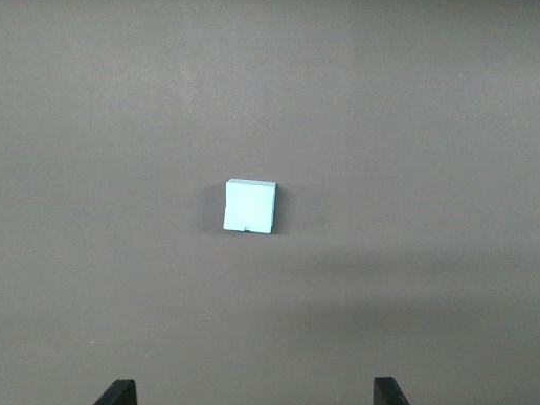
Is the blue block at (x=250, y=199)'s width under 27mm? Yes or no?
No

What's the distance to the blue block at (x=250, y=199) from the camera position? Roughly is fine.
52cm

